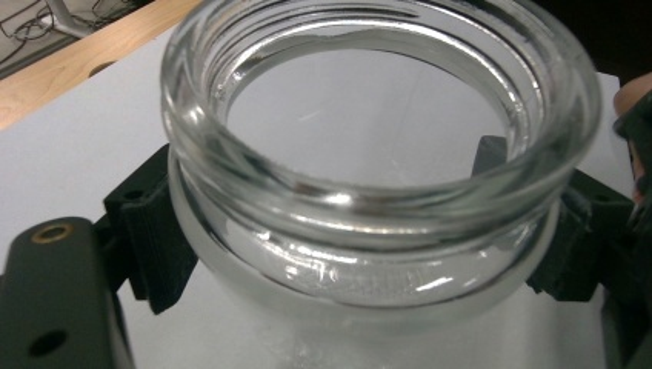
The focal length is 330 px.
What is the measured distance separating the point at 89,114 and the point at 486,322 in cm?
35.5

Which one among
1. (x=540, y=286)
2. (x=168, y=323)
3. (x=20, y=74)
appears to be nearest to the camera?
(x=540, y=286)

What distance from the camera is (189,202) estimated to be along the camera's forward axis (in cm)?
7.6

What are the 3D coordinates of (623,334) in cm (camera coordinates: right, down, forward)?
(5.6, 2.8, 6.2)

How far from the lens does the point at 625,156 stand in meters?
0.305

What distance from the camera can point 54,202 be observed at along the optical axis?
0.780ft

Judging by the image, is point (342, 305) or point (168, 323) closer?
point (342, 305)

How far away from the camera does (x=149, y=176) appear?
8.0 centimetres

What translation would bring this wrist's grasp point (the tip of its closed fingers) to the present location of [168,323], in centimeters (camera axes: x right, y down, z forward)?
(-9.7, 8.6, 8.6)

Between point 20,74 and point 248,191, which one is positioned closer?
point 248,191

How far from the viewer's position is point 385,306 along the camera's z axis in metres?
0.066

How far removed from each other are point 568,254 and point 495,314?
0.162 m

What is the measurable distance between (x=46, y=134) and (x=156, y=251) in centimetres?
28.6

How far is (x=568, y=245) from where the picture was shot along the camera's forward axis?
0.245ft

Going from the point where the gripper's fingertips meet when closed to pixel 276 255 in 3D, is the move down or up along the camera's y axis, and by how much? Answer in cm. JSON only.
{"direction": "down", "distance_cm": 1.9}

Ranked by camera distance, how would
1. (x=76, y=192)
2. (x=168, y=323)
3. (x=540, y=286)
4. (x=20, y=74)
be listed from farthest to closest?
(x=20, y=74), (x=76, y=192), (x=168, y=323), (x=540, y=286)

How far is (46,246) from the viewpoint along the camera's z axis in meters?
0.063

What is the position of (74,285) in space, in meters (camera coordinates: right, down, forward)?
(-0.042, 0.017, 0.055)

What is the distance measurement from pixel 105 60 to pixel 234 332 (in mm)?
358

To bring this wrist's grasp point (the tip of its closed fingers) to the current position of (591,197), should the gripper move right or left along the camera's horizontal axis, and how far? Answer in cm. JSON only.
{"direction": "right", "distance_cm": 5.3}

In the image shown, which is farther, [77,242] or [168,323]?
[168,323]

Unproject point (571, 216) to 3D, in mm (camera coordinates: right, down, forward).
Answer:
(55, 7, 74)

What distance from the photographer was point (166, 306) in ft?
0.266

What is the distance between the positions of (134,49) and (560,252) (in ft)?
1.526

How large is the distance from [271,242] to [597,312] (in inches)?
9.89

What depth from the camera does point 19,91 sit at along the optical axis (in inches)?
13.13

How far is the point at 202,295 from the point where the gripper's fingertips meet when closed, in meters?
0.146
